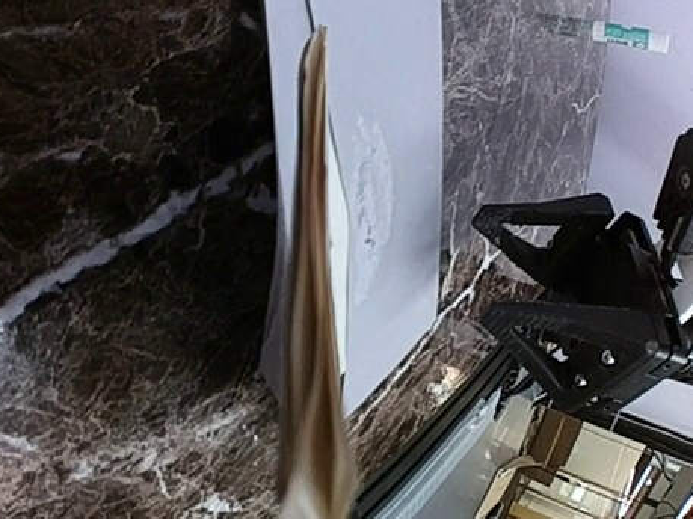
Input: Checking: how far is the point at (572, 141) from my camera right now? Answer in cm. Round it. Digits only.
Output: 52
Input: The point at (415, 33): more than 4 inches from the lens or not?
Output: Yep
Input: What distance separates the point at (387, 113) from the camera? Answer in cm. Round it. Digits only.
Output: 20
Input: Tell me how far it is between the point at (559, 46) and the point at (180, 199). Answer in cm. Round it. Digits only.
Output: 38
